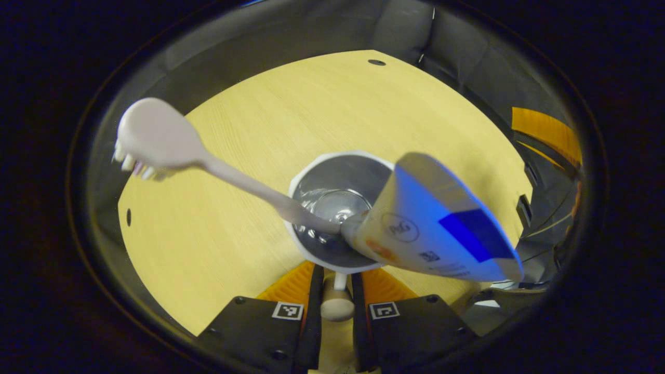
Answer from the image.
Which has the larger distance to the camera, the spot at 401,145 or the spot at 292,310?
spot at 401,145
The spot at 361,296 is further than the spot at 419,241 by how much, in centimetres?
3.5
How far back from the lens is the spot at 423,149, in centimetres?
23.9
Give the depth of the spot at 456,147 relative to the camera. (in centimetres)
24.5
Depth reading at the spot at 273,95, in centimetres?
27.2
